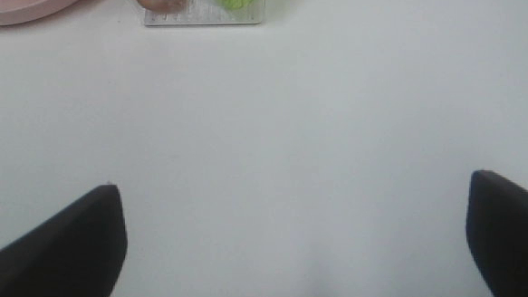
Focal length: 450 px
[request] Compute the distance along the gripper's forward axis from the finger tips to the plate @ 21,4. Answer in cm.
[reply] 35.6 cm
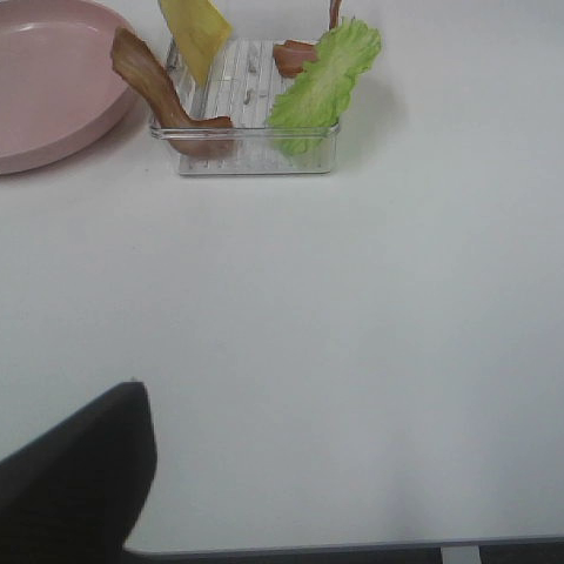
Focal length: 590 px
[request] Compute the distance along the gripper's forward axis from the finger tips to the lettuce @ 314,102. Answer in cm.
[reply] 35.0 cm
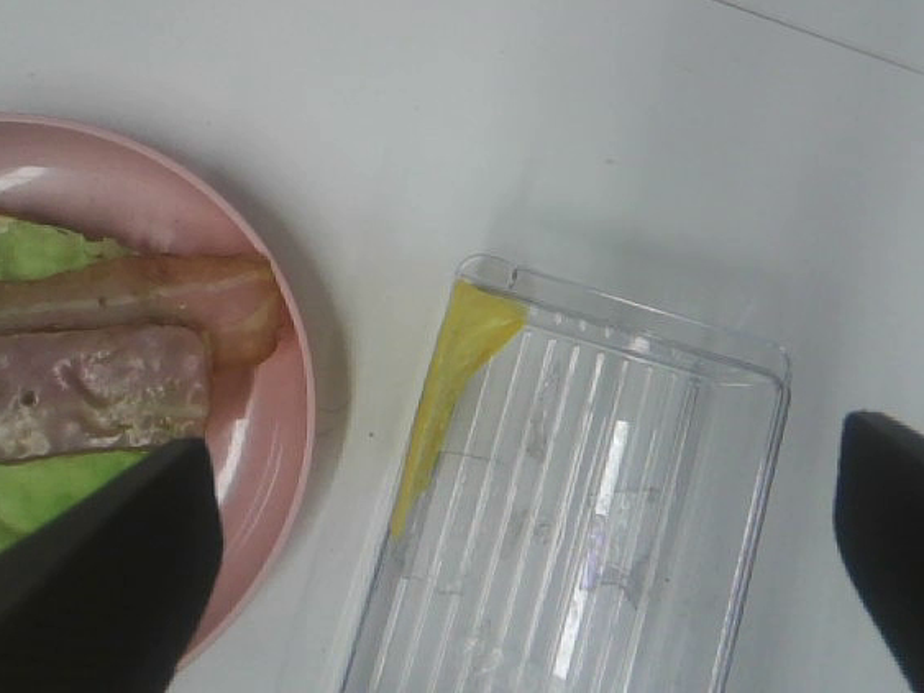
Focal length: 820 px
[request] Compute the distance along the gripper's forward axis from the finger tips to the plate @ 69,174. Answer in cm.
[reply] 20.1 cm
